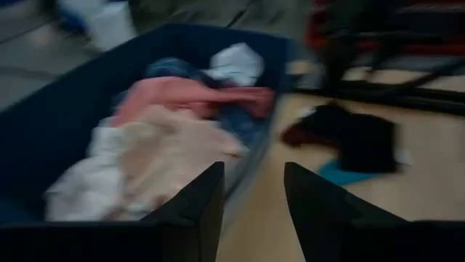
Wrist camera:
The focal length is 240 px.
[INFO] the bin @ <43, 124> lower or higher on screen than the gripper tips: higher
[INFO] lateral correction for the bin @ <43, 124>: left
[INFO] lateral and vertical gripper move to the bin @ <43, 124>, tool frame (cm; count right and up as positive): -28.0, -4.5
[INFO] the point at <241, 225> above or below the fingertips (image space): below
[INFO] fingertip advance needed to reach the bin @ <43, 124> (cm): 21.6
